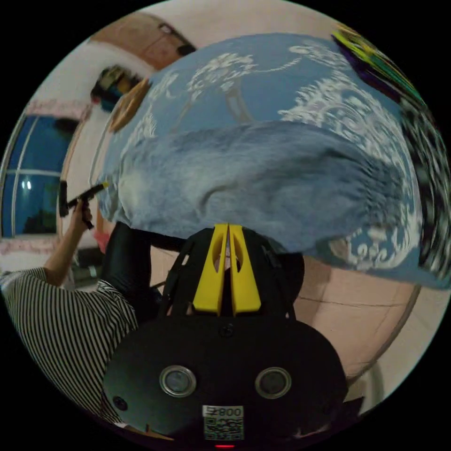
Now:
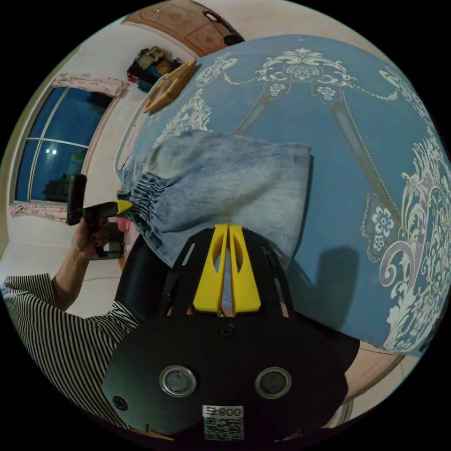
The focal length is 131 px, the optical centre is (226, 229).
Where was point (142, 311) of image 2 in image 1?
[120, 280]
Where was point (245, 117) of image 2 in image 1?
[175, 121]
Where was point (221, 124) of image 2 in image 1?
[162, 130]
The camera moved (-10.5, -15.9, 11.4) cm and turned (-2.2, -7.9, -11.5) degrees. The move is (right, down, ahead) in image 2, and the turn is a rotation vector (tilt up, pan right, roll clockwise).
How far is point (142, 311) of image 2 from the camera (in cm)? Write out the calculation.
Same point in image 1: (120, 280)
Lens distortion: too large to triangulate
Depth ~ 31.0 cm
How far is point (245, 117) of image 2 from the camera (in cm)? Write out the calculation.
Same point in image 1: (175, 121)
Lens distortion: too large to triangulate
Depth ~ 26.6 cm
